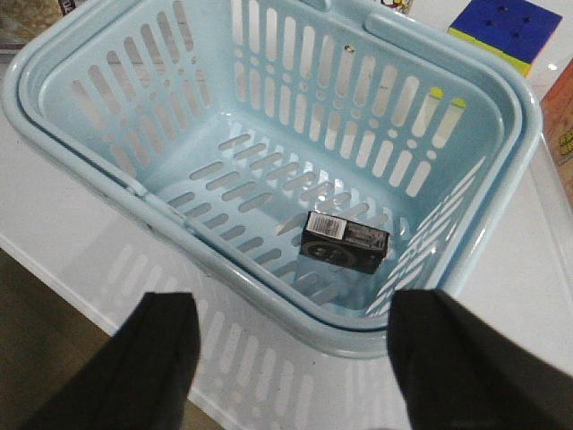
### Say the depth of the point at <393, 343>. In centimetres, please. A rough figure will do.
That's 11 cm.

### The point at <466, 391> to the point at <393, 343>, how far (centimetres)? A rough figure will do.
About 3 cm apart.

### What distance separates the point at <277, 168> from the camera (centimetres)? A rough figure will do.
It's 47 cm away.

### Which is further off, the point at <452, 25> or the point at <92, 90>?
I'd go with the point at <452, 25>.

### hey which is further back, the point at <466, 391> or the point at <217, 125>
The point at <217, 125> is further away.

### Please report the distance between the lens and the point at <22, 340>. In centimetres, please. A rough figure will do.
Its depth is about 118 cm.

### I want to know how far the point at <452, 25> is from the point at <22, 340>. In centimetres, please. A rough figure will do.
approx 126 cm

